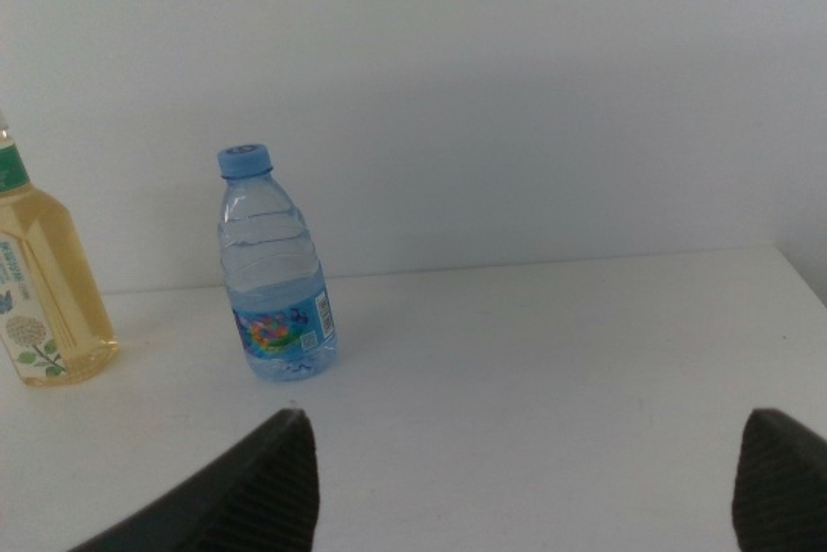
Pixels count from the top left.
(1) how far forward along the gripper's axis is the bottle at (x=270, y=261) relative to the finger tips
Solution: 0.348 metres ahead.
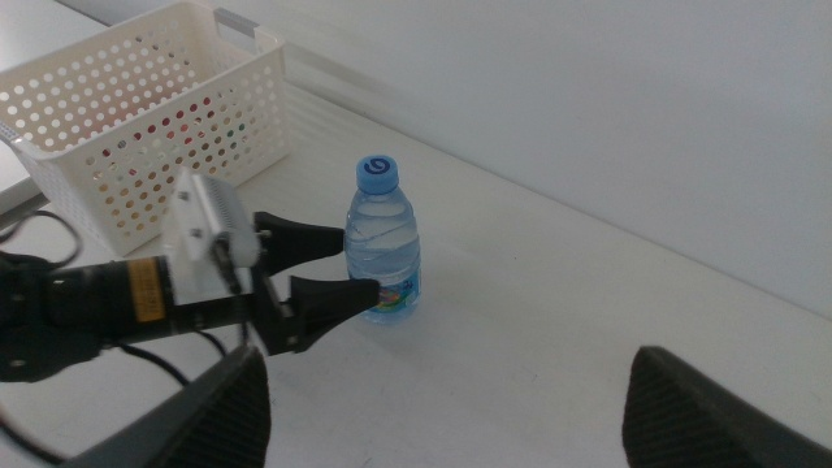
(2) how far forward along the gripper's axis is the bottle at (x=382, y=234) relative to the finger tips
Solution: 0.337 metres ahead.
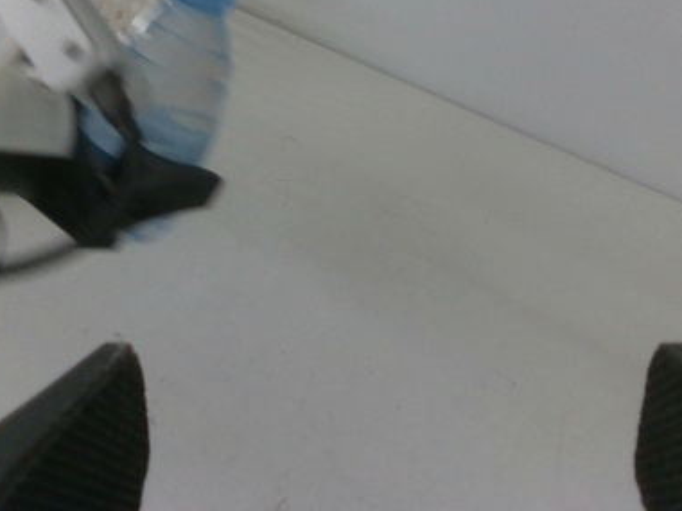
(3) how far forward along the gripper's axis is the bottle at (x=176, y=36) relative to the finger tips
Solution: 0.300 metres ahead.
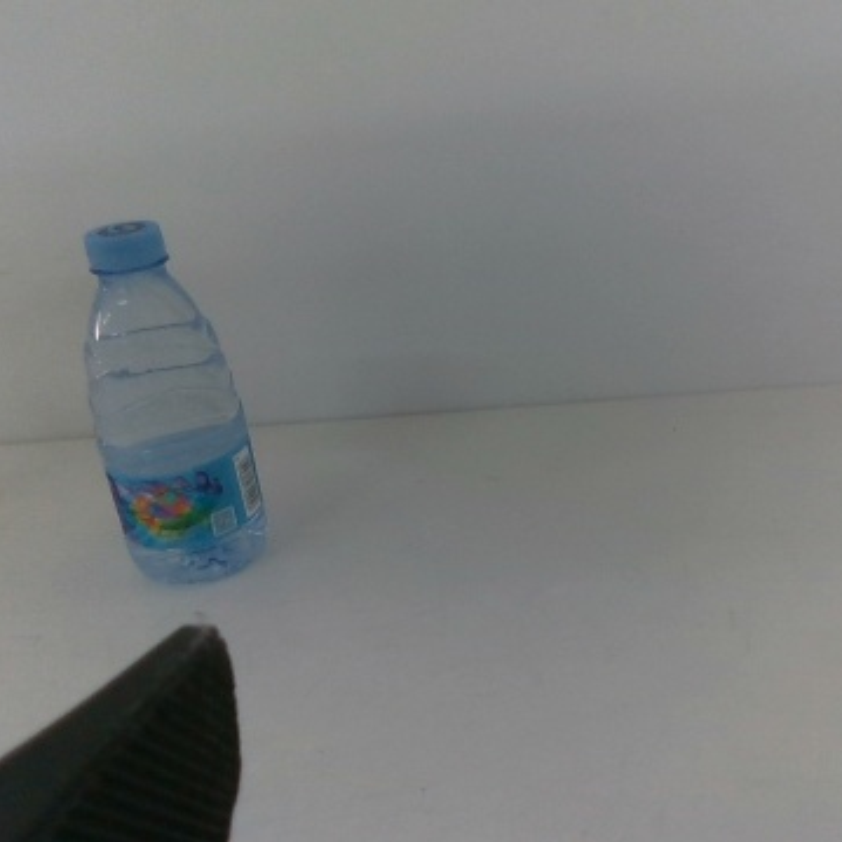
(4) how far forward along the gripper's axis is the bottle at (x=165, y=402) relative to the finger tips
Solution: 0.347 metres ahead.
